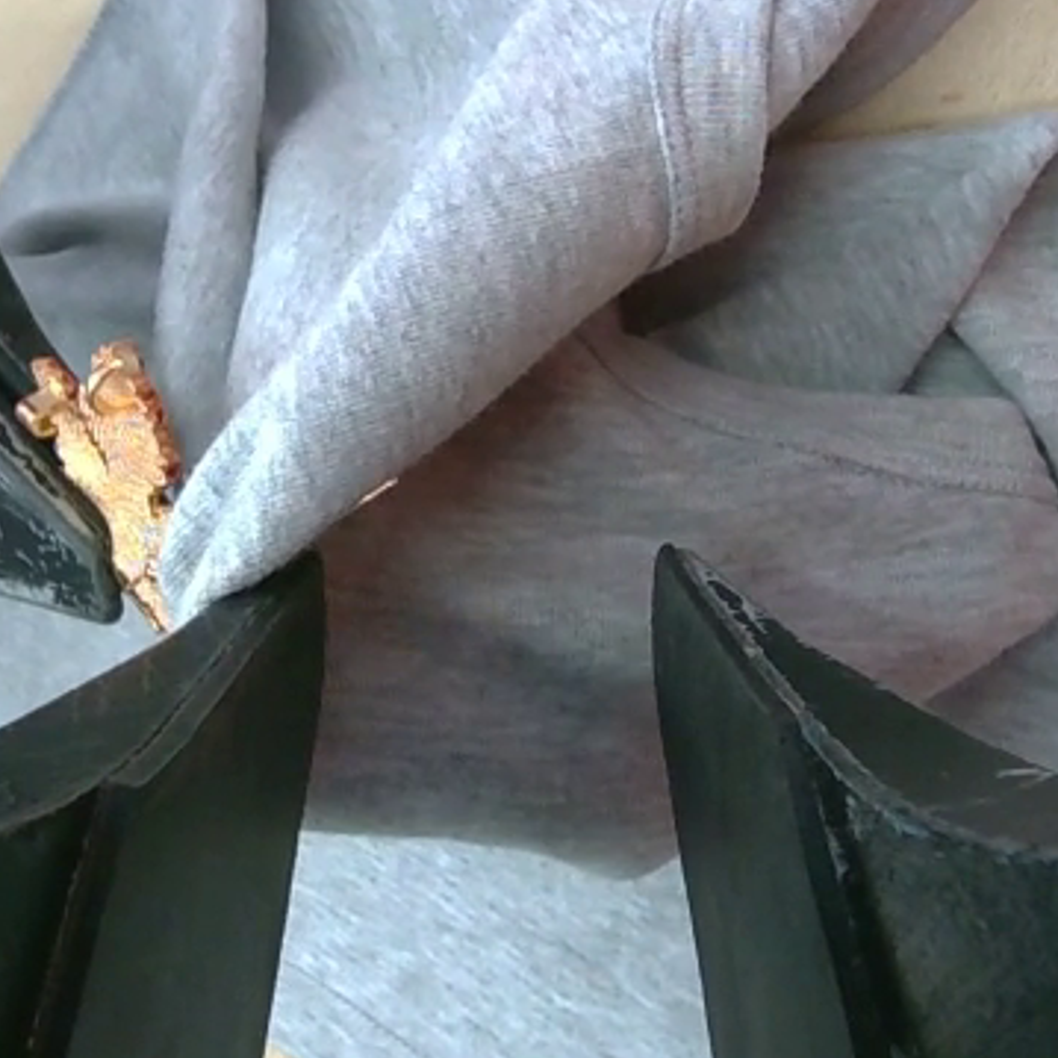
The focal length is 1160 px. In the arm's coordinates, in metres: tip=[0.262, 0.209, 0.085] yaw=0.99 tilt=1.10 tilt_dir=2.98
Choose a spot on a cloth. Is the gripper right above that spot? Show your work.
Cloth: at (399, 101)
Where the gripper would land: (563, 571)
Error right in the image ≈ -0.070 m
Error up in the image ≈ 0.095 m
Image right, in the arm's axes = (cos(yaw), sin(yaw)) = (cos(0.99), sin(0.99)) = (0.549, 0.836)
Image up, in the arm's axes = (-sin(yaw), cos(yaw)) = (-0.836, 0.549)
Move = error right × image right + error up × image up = -0.070 × (0.549, 0.836) + 0.095 × (-0.836, 0.549) = (-0.118, -0.006) m
New position = tip + move = (0.262, 0.209) + (-0.118, -0.006) = (0.144, 0.203) m
Length of the move = √((-0.118)² + (-0.006)²) = 0.118 m
Lined up (within 0.02 m)? 0.118 ≥ 0.02, so no
